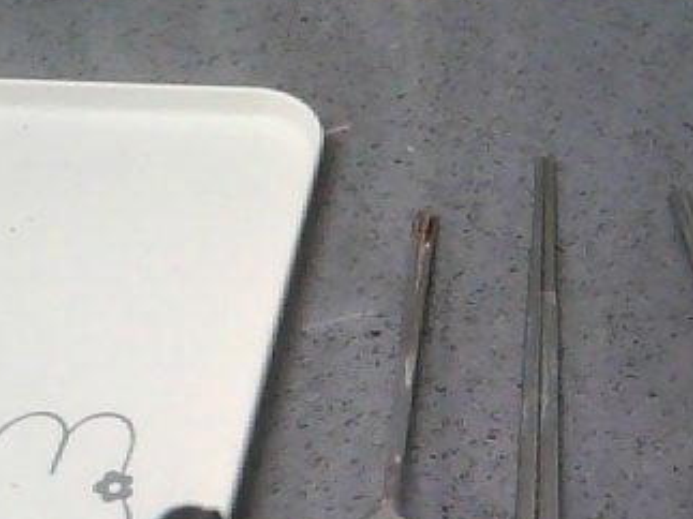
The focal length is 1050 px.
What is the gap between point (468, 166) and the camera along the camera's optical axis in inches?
16.60

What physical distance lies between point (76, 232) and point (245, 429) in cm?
12.7

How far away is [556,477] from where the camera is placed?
31.8 centimetres

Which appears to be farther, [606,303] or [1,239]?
[1,239]

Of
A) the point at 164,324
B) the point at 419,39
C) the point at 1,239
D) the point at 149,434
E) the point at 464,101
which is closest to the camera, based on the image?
the point at 149,434

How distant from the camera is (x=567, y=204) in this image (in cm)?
40.2

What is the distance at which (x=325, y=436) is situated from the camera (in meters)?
0.340

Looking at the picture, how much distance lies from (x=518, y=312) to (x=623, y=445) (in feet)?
0.210

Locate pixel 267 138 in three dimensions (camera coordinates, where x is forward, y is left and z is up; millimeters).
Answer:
(441, 32, 50)

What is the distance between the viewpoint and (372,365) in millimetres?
358

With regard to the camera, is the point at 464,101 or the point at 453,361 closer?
the point at 453,361

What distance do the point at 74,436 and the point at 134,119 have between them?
0.519ft

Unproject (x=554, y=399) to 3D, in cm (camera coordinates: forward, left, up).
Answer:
(33.8, -6.8, -4.6)

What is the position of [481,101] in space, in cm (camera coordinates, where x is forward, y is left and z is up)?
(45.0, -5.8, 6.7)

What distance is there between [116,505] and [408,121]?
201mm

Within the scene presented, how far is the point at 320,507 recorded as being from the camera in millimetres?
323

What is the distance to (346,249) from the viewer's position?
15.61 inches

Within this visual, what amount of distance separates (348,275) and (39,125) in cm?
15.9

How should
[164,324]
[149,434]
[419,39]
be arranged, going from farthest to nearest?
[419,39] > [164,324] > [149,434]

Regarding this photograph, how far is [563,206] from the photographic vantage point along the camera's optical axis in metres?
0.401

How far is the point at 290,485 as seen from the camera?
329 millimetres

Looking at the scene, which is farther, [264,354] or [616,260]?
[616,260]

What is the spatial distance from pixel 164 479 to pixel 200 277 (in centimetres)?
8.4
